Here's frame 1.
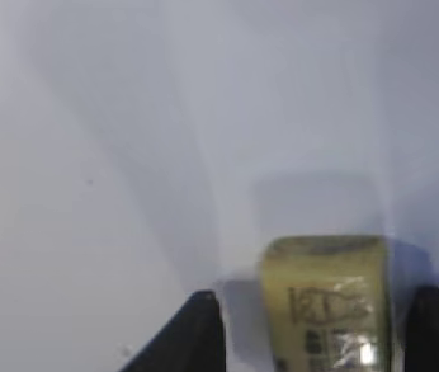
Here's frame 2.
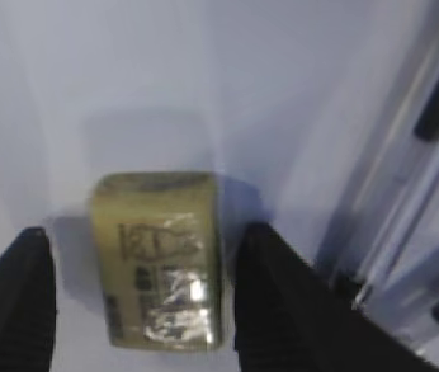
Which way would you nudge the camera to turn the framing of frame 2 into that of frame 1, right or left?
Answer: Left
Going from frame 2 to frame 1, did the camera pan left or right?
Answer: Left
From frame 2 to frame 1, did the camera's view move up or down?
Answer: Up
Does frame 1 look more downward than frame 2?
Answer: No
